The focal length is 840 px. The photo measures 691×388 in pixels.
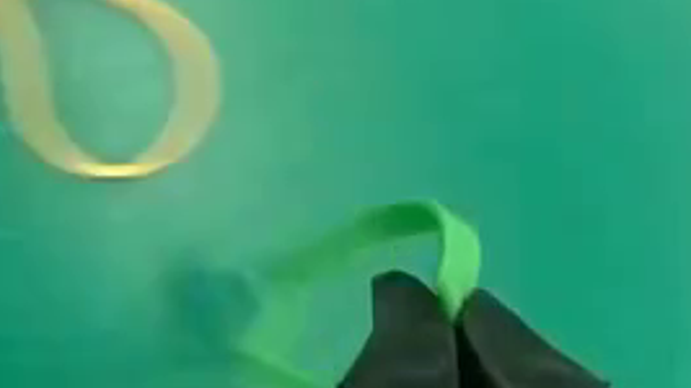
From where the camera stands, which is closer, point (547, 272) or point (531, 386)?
point (531, 386)

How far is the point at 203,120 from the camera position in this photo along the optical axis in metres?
0.16

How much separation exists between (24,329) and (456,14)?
0.11m

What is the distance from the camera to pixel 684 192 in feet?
0.71

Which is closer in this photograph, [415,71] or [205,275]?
[205,275]

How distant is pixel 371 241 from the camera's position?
174 millimetres

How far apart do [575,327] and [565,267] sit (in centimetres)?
1.4

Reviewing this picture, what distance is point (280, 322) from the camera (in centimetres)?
16.9

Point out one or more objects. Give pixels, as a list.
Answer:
- green band (361,270)

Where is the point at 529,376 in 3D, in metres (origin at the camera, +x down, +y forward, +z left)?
(0.017, 0.078, -0.017)

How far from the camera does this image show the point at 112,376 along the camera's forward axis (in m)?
0.15

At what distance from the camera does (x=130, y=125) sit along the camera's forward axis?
158 mm

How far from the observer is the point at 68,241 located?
15.3 cm

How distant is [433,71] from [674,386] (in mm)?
102

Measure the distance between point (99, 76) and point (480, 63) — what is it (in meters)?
0.08

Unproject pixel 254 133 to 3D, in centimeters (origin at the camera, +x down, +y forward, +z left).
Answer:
(-1.2, 16.8, 1.8)

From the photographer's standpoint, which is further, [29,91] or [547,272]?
[547,272]

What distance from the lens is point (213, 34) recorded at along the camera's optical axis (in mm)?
166
